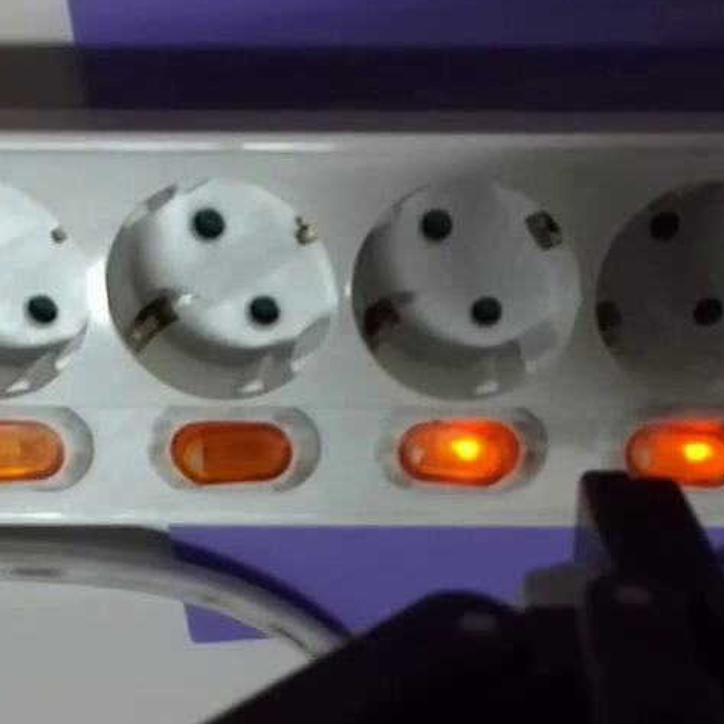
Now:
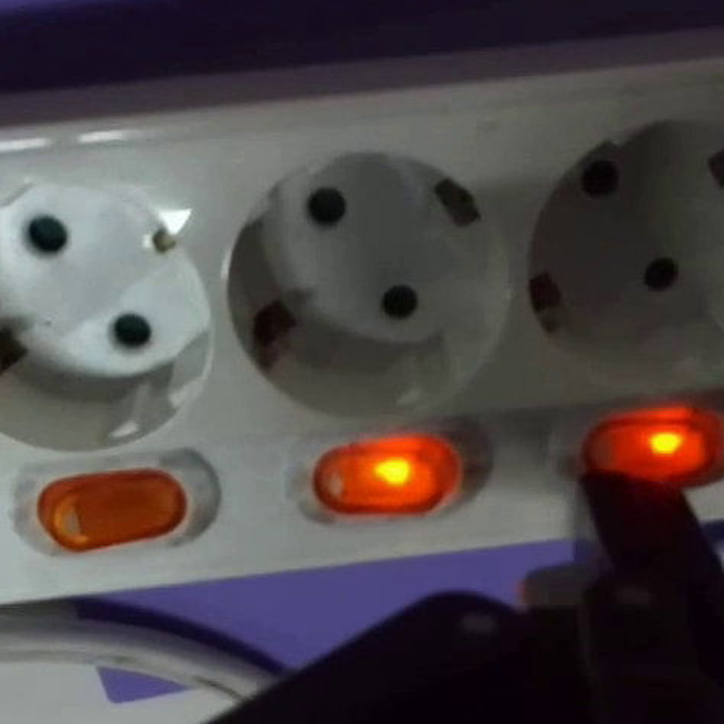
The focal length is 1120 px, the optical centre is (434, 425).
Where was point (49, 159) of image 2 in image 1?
[226, 160]
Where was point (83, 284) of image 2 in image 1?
[231, 268]
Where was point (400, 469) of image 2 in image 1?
[472, 448]
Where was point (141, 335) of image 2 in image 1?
[271, 315]
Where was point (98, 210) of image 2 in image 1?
[253, 207]
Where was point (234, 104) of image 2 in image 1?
[376, 132]
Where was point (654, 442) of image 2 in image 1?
[687, 449]
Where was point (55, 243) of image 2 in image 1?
[214, 232]
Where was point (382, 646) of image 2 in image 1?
on the gripper
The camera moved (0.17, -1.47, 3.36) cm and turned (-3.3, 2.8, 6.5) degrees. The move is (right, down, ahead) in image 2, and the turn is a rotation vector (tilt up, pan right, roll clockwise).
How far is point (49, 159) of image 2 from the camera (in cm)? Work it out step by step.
Match in image 1: (226, 160)
Lens distortion: small
Without the rotation = (226, 160) rotated by (3.3, -2.8, -6.5) degrees = (132, 117)
Shift in x = 132 - 49 = 83 px
Pixels from centre = 132 - 434 = -302 px
Depth = (focal length · move right - pixels from centre · move ahead) / shift = (1120 · 0.17 - (-302) · 3.36) / 83 = (190.4 - (-1014.72)) / 83 = 1205.12 / 83 = 14.5 cm
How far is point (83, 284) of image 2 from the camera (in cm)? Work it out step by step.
Match in image 1: (231, 268)
Lens distortion: small
Without the rotation = (231, 268) rotated by (3.3, -2.8, -6.5) degrees = (151, 227)
Shift in x = 151 - 83 = 68 px
Pixels from centre = 151 - 434 = -283 px
Depth = (focal length · move right - pixels from centre · move ahead) / shift = (1120 · 0.17 - (-283) · 3.36) / 68 = (190.4 - (-950.88)) / 68 = 1141.28 / 68 = 16.8 cm
